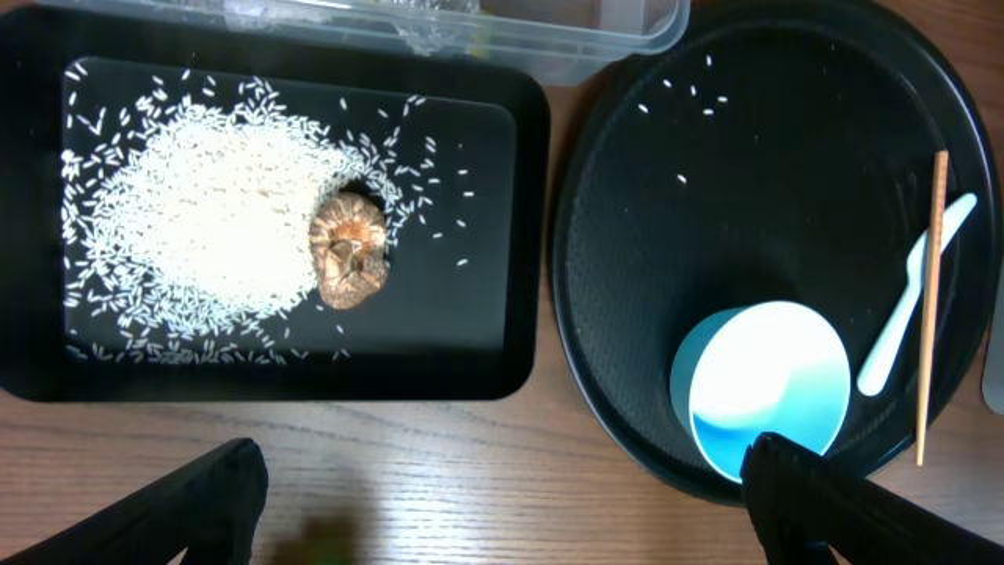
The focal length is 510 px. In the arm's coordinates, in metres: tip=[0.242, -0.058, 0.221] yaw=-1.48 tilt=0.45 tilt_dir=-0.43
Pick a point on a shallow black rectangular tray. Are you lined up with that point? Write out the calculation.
Shallow black rectangular tray: pixel (441, 335)
Where the gripper would land: (419, 311)
Offset right in the image ≈ 0.014 m
Offset up in the image ≈ -0.014 m
Image right, in the arm's axes = (cos(yaw), sin(yaw)) = (cos(-1.48), sin(-1.48)) = (0.091, -0.996)
Image up, in the arm's axes = (-sin(yaw), cos(yaw)) = (0.996, 0.091)
Move = offset right · image right + offset up · image up = 0.014 · (0.091, -0.996) + (-0.014) · (0.996, 0.091) = (-0.013, -0.015) m
Goal = tip + move = (0.242, -0.058) + (-0.013, -0.015) = (0.229, -0.073) m
Length of the move = √((-0.013)² + (-0.015)²) = 0.01985 m
Lined up (within 0.02 m)? 0.01985 < 0.02, so yes
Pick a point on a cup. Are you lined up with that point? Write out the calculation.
Cup: pixel (761, 369)
Where the gripper would land: (419, 311)
Offset right in the image ≈ 0.239 m
Offset up in the image ≈ -0.044 m
Image right, in the arm's axes = (cos(yaw), sin(yaw)) = (cos(-1.48), sin(-1.48)) = (0.091, -0.996)
Image up, in the arm's axes = (-sin(yaw), cos(yaw)) = (0.996, 0.091)
Move = offset right · image right + offset up · image up = 0.239 · (0.091, -0.996) + (-0.044) · (0.996, 0.091) = (-0.022, -0.242) m
Goal = tip + move = (0.242, -0.058) + (-0.022, -0.242) = (0.220, -0.300) m
Length of the move = √((-0.022)² + (-0.242)²) = 0.243 m
Lined up (within 0.02 m)? 0.243 ≥ 0.02, so no
